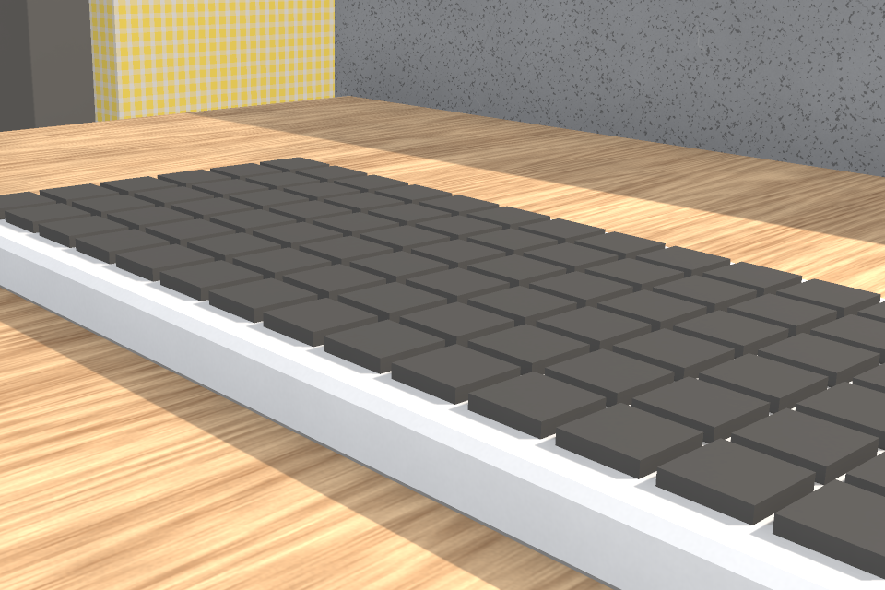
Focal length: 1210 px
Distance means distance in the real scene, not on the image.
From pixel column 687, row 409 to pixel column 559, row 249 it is 0.10 metres.
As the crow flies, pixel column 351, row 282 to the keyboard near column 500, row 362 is 0.06 metres.
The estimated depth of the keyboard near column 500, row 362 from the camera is 0.21 metres.
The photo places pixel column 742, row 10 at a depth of 0.52 metres.
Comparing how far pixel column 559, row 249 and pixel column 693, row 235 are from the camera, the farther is pixel column 693, row 235.
